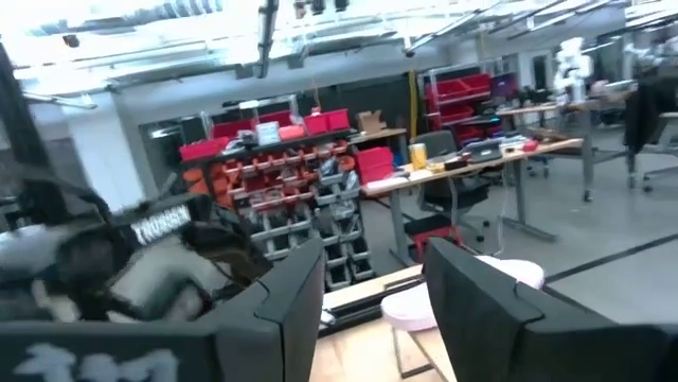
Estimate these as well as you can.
Operator: Which sits in front relative to the camera, the point at (345, 331) or the point at (631, 219)?
Robot: the point at (345, 331)
Operator: Order the point at (560, 65) and the point at (67, 263) by distance to the camera: which is closest?
Robot: the point at (67, 263)
Operator: Does the point at (482, 155) or the point at (396, 230) sit farther from the camera?
Robot: the point at (396, 230)
Operator: Does the gap between the lens and the point at (642, 235) exceed 4 meters? Yes or no?
Robot: no
Operator: Between the point at (67, 263) and the point at (482, 155), how far is it?
Robot: 2.61 meters
Operator: How far off is the point at (560, 65) from the point at (631, 219)?
Robot: 1.53 meters
